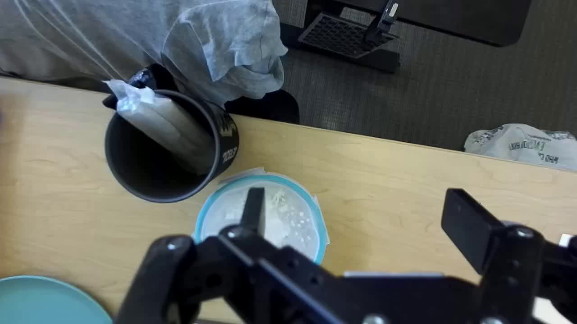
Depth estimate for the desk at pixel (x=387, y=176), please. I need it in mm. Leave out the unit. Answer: 487
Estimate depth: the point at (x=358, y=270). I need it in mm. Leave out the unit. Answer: 502
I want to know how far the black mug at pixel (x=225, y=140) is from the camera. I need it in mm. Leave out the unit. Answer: 354
